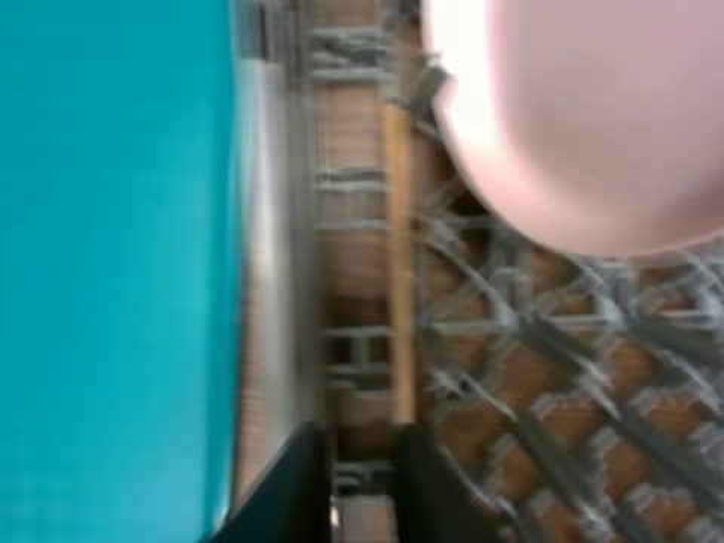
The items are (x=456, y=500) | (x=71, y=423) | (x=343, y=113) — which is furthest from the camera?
(x=71, y=423)

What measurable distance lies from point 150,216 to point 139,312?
0.051 m

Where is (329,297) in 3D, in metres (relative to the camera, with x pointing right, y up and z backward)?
(-0.017, -0.014, -0.252)

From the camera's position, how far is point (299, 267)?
0.817ft

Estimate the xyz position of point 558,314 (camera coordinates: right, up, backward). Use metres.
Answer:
(0.101, -0.022, -0.252)

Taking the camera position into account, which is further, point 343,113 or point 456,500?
point 343,113

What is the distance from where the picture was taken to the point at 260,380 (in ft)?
0.855

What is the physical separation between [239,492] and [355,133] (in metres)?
0.201

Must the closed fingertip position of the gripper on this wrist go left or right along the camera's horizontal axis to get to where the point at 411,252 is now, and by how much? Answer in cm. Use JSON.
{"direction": "right", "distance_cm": 2.6}

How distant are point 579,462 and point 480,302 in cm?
10.5

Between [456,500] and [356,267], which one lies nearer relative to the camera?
[456,500]

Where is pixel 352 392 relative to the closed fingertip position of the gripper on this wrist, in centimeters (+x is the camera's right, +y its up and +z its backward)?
(-0.4, -2.9, -16.3)

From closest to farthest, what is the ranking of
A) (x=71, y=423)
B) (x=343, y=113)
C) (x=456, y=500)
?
(x=456, y=500) → (x=343, y=113) → (x=71, y=423)

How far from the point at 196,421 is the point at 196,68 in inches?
7.20

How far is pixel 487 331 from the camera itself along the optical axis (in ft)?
0.829

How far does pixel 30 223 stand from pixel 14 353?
0.071 m

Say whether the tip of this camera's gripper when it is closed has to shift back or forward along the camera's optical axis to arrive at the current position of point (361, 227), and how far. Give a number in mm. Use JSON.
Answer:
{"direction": "forward", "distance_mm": 151}

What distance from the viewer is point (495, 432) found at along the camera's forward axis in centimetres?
26.1

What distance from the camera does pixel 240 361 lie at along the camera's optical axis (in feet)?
0.852

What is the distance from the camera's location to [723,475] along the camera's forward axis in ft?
0.859

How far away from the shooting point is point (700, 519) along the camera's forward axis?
10.32 inches

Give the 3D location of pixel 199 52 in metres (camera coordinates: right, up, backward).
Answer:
(-0.080, 0.108, -0.240)

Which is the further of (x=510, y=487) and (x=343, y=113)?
(x=510, y=487)

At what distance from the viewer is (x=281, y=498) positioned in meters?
0.064

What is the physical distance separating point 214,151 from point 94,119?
0.206 ft

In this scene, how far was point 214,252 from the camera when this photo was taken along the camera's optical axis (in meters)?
0.252

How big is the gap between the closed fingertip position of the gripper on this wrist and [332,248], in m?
0.161
